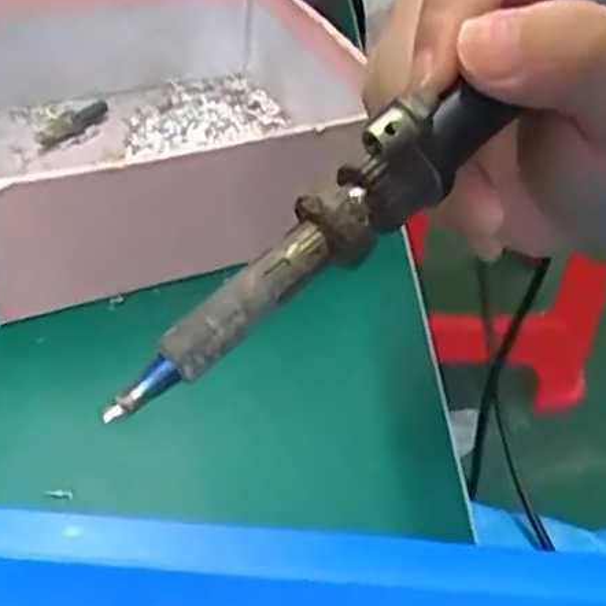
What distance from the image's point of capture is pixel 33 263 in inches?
12.20

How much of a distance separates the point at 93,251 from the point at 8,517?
0.371ft

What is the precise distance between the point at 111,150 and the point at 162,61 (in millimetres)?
58

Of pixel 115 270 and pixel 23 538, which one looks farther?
pixel 115 270

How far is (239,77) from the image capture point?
1.503 feet

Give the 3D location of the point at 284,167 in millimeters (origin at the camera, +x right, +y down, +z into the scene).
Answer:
(-6, -47, 335)

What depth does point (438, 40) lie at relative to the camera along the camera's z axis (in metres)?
0.224

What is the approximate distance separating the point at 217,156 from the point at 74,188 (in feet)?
0.156

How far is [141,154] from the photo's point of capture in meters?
0.388

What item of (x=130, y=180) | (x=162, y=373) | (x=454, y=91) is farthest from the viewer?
(x=130, y=180)

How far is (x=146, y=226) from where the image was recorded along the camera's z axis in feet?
1.057

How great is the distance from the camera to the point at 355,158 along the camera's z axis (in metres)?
0.350

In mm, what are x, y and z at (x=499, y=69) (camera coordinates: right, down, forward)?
(44, -52, 216)

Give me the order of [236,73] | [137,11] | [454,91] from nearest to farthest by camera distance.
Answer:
[454,91]
[137,11]
[236,73]

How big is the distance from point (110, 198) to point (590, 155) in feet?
0.487

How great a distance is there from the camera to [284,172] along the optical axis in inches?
13.25

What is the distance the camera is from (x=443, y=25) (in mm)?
225

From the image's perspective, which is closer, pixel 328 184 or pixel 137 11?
pixel 328 184

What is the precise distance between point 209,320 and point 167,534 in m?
0.062

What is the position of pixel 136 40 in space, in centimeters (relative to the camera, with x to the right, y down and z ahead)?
(-7.2, -11.3, 42.2)

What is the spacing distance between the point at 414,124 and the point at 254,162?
12.9cm

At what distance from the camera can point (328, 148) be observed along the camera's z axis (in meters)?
0.339

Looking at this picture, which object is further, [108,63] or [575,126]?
[108,63]
